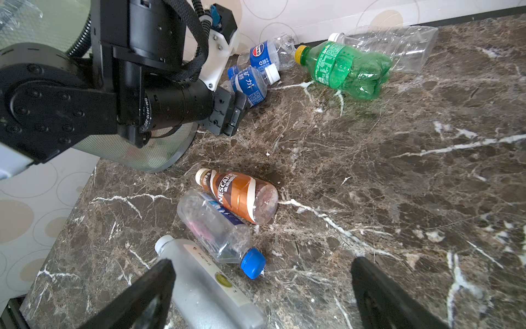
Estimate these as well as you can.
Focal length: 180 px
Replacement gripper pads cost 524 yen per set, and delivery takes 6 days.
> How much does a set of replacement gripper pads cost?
A set of replacement gripper pads costs 524 yen.
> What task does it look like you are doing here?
It looks like the task is picking up or sorting plastic bottles from the surface.
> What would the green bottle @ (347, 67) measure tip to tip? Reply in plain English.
The maximum extent of the green bottle @ (347, 67) is roughly 15.9 cm.
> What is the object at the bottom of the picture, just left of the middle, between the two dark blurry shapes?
A whitish plastic bottle lying on its side
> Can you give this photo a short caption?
A robot arm and several plastic bottles on a dark marble-patterned surface.
